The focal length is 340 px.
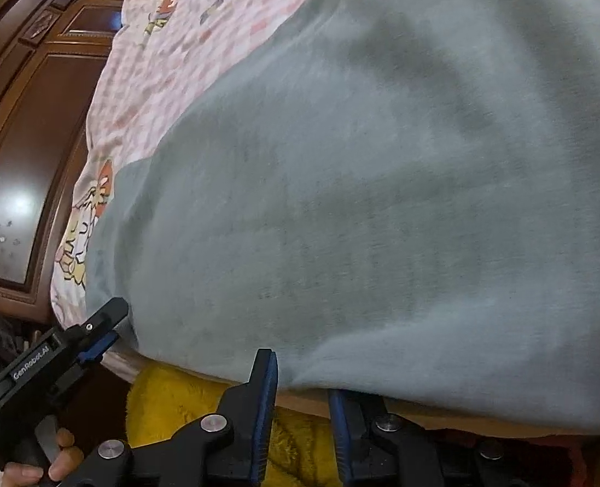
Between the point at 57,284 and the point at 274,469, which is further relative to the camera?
the point at 57,284

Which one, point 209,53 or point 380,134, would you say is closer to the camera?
point 380,134

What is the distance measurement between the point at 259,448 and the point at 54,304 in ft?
1.931

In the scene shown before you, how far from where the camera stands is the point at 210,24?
34.0 cm

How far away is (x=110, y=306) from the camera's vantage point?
0.235 meters

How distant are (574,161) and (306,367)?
0.333 feet

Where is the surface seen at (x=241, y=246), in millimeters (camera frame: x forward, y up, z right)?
(146, -1, -26)

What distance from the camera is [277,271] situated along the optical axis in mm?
127

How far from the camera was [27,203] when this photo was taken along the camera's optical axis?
56.1 centimetres

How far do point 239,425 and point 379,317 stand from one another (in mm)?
50

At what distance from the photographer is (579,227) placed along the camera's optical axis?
5.8 centimetres

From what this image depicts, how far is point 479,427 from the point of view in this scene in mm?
75

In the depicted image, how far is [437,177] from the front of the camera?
8.7 cm

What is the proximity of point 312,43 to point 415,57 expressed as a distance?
2.40 inches

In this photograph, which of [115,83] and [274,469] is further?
[115,83]

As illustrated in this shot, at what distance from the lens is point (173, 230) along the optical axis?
19.5 cm

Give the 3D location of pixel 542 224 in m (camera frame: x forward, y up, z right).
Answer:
(0.066, 0.006, 0.058)
